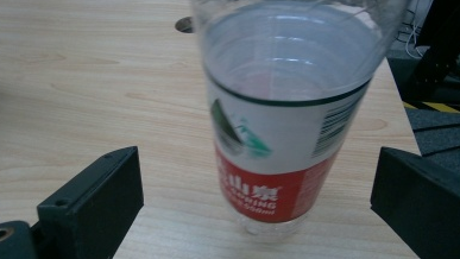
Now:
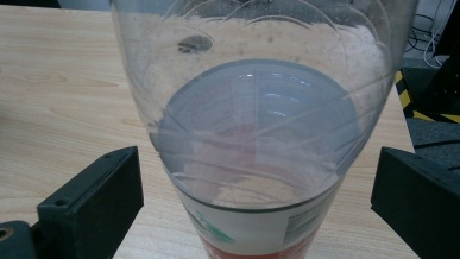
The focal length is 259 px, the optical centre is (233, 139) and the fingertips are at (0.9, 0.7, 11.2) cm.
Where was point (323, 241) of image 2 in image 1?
[328, 194]
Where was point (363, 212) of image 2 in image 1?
[363, 168]
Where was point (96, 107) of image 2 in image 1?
[99, 83]
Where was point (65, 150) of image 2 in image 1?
[71, 122]
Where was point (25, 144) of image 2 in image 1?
[28, 118]
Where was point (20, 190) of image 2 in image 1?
[29, 160]
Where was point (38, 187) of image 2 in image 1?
[47, 156]
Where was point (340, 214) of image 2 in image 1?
[343, 171]
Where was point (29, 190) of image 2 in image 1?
[38, 159]
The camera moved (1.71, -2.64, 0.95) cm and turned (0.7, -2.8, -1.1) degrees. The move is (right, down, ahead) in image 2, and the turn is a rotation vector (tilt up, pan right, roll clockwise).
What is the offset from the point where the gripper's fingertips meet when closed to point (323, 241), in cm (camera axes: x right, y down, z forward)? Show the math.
Match in image 1: (328, 194)
Lens distortion: small
Without the rotation = (328, 194) rotated by (-0.7, 2.8, 1.1) degrees = (342, 200)
Disparity in y = 200 - 241 = -41 px
Pixels from centre = 200 - 139 = 61 px
Depth = (focal length * move down - pixels from centre * move ahead) / disparity = (259 * (-2.64) - 61 * 0.95) / (-41) = (-683.76 - 57.95) / (-41) = -741.71 / (-41) = 18.1 cm
Right of the camera = (x - centre x) * depth / focal length = (323 - 233) * 18.1 / 259 = 6.3 cm
Down from the camera = (y - centre y) * depth / focal length = (241 - 139) * 18.1 / 259 = 7.1 cm
Offset = (right, down, depth) - fingertips = (6.3, 7.1, 18.1) - (0.9, 0.7, 11.2) = (5.4, 6.4, 6.9) cm
If I closed now, would that point be between the fingertips? no
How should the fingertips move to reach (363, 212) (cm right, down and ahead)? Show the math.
Match in image 1: (363, 168)
Lens distortion: small
Without the rotation = (363, 168) rotated by (-0.7, 2.8, 1.1) degrees = (379, 175)
Disparity in y = 175 - 212 = -37 px
Pixels from centre = 175 - 139 = 36 px
Depth = (focal length * move down - pixels from centre * move ahead) / disparity = (259 * (-2.64) - 36 * 0.95) / (-37) = (-683.76 - 34.2) / (-37) = -717.96 / (-37) = 19.4 cm
Right of the camera = (x - centre x) * depth / focal length = (363 - 233) * 19.4 / 259 = 9.7 cm
Down from the camera = (y - centre y) * depth / focal length = (212 - 139) * 19.4 / 259 = 5.5 cm
Offset = (right, down, depth) - fingertips = (9.7, 5.5, 19.4) - (0.9, 0.7, 11.2) = (8.8, 4.8, 8.2) cm
If I closed now, would that point be between the fingertips? no
